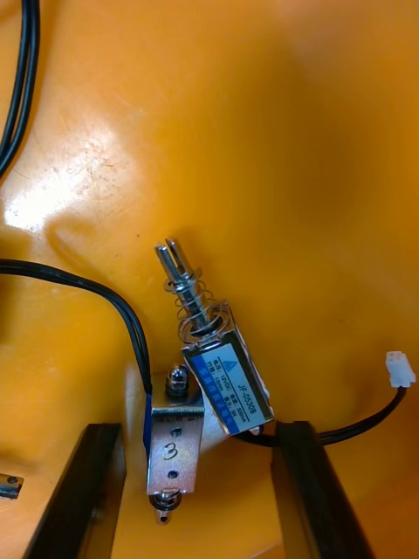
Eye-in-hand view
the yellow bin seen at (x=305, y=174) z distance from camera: 83 millimetres
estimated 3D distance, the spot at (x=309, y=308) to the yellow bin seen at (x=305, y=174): 36 millimetres
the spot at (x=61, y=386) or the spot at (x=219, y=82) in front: the spot at (x=219, y=82)
